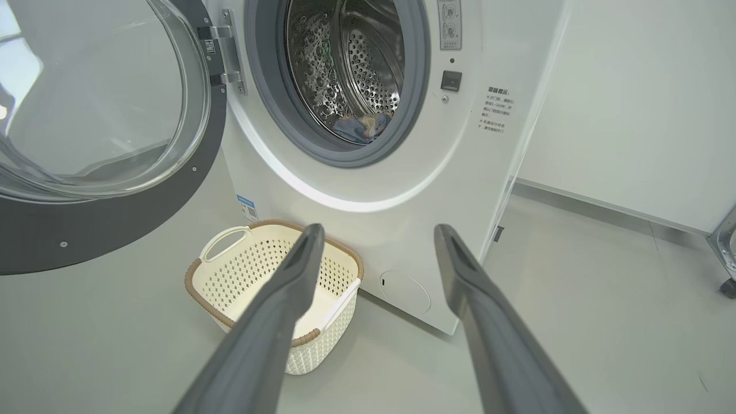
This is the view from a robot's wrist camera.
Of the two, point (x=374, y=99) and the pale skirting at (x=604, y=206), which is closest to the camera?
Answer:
Point (x=374, y=99).
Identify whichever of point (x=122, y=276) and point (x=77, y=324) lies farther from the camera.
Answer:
Point (x=122, y=276).
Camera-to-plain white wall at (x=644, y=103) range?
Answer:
26.6 in.
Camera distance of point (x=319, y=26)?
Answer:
25.1 in.
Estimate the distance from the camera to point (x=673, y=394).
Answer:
18.2 in.
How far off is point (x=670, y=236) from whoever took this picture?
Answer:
32.4 in.
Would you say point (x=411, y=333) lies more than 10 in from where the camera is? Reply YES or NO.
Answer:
YES.
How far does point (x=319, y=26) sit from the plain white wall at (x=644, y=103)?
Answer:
32.0 in.
